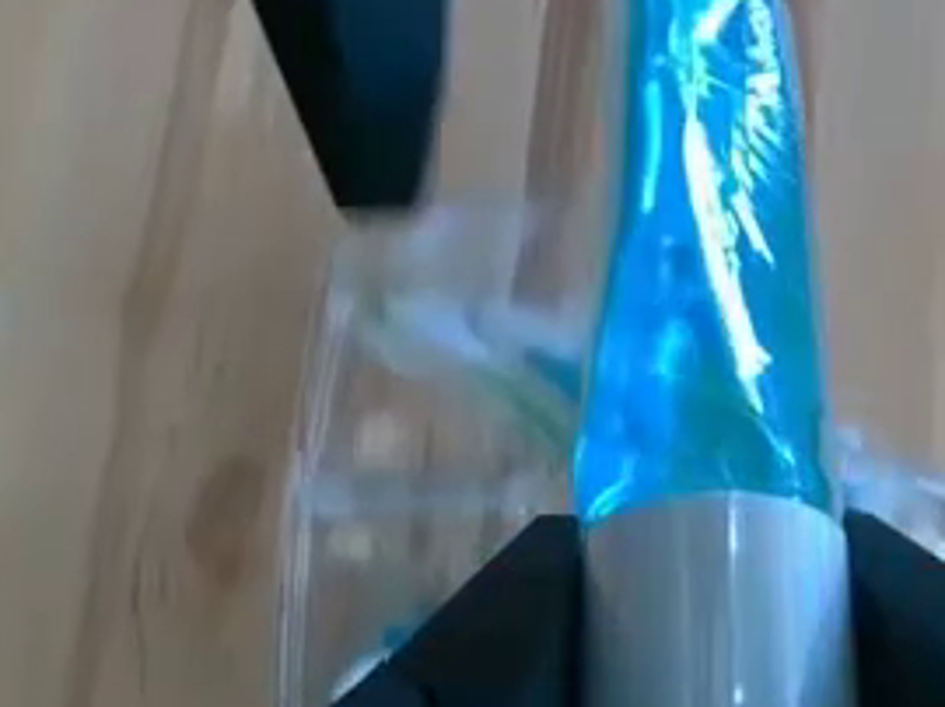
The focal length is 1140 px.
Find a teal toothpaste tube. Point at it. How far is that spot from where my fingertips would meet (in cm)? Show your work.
Where the fingertips would meet: at (713, 551), depth ≈ 10.9 cm
Teal toothpaste tube: at (694, 222), depth ≈ 10.2 cm
Forward = object depth − fingertip depth = 10.2 − 10.9 = -0.7 cm
Right of the fingertips ≈ -0.2 cm
Down from the fingertips ≈ -3.1 cm
Total distance = √(forward² + right² + down²) = √((-0.7)² + (-0.2)² + (-3.1)²) = 3.2 cm
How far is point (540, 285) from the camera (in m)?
0.320
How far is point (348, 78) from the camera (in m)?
0.110
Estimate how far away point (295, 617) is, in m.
0.285
